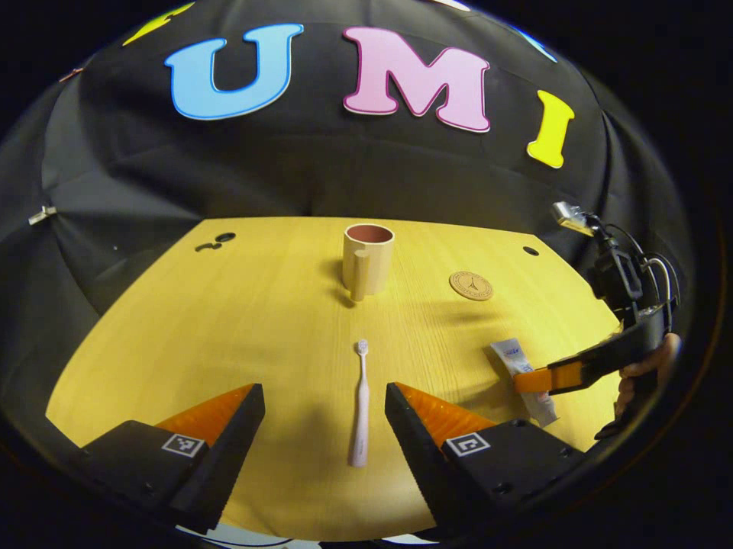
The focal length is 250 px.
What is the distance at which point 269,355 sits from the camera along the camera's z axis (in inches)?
10.08

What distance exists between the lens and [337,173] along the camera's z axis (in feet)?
1.692

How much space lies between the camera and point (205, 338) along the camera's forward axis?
0.840 ft

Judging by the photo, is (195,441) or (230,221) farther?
(230,221)

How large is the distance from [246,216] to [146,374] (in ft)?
1.671

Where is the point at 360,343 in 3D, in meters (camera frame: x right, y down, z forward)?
(-0.006, 0.096, 0.290)

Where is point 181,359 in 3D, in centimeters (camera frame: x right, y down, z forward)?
(-22.0, 12.0, 21.7)

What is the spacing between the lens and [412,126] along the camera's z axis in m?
0.430

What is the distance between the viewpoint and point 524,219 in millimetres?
639

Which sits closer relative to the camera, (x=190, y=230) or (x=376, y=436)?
(x=376, y=436)

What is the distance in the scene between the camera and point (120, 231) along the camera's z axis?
37.3 cm

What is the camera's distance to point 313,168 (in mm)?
496

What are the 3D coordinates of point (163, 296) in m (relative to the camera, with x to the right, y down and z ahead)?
(-0.334, 0.042, 0.301)

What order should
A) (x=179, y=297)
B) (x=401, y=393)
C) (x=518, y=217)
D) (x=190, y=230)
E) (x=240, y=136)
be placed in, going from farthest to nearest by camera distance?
(x=518, y=217)
(x=190, y=230)
(x=240, y=136)
(x=179, y=297)
(x=401, y=393)

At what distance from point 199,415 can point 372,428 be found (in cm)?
17.1

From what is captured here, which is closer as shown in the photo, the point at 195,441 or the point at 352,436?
the point at 195,441

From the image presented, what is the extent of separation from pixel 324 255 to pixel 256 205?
26.2 cm

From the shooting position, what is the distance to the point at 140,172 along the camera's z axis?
345 mm

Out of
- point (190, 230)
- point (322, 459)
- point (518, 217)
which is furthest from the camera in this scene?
point (518, 217)

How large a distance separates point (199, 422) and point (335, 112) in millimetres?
563

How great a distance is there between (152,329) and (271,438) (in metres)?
0.247

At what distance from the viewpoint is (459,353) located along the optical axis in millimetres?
298

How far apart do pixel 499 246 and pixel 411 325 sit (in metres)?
0.437
